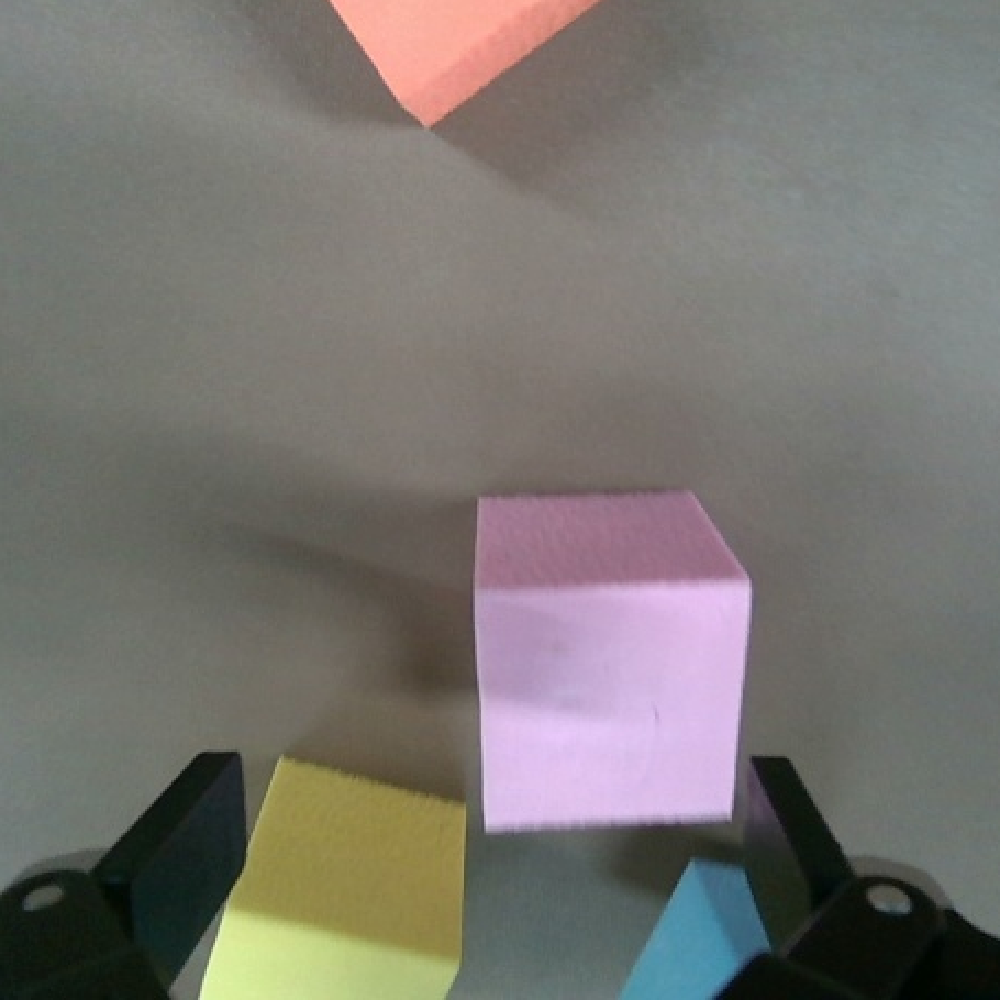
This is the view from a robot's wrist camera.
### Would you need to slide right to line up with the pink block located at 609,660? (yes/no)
yes

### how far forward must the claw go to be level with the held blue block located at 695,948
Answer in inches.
Something like 3.4 in.

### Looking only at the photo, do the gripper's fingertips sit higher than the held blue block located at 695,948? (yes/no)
Yes.

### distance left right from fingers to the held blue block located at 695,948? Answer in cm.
Estimate: 5.5 cm right.

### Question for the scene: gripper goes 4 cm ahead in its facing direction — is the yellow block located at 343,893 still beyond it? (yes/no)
yes

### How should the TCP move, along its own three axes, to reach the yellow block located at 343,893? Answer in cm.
It's 4.4 cm left, 5.2 cm down and 5.6 cm forward.

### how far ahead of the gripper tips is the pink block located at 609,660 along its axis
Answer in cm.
About 2.4 cm along the axis.

